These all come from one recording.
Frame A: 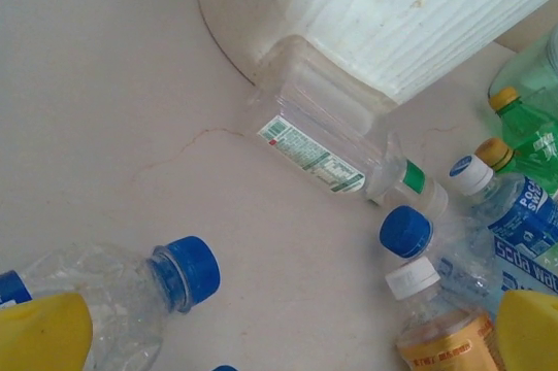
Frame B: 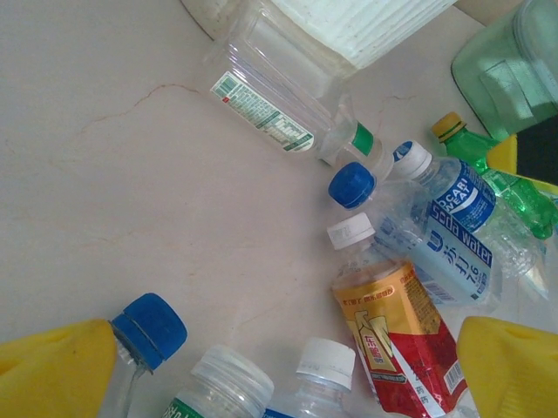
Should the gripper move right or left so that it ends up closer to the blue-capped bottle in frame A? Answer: left
